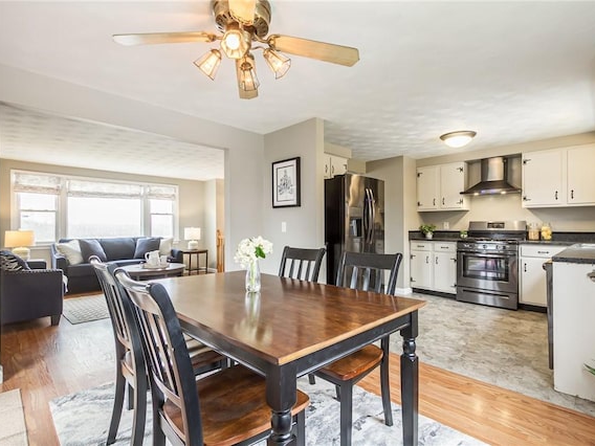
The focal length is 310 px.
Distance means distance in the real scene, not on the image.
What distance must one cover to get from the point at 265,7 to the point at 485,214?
467 centimetres

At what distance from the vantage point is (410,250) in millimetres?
5262

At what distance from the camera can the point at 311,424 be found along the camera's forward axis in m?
1.74

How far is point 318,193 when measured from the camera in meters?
3.36

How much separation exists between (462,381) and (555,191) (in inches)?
130

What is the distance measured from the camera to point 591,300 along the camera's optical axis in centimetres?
190

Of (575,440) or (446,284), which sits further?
(446,284)

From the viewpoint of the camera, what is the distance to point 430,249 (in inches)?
196

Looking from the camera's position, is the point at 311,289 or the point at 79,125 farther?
the point at 79,125

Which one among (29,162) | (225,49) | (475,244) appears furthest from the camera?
(29,162)

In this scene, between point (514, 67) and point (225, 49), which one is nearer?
point (225, 49)

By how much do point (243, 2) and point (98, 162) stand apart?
5610mm

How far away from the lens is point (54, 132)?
4.05 meters

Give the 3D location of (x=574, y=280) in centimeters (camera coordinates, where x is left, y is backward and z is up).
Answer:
(-184, -197, -38)

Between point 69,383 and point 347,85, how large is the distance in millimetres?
3120

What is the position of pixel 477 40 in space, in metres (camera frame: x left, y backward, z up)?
(-1.15, -1.91, 1.17)

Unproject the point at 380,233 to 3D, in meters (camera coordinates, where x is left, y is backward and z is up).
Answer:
(-1.14, -4.10, -0.15)

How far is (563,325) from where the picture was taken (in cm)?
201

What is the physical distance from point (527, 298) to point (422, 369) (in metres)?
2.58

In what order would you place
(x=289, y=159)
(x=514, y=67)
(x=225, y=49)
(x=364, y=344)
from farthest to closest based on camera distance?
(x=289, y=159)
(x=514, y=67)
(x=225, y=49)
(x=364, y=344)

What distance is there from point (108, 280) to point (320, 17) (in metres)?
1.75

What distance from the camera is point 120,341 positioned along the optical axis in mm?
1588

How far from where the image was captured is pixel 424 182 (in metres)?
5.29
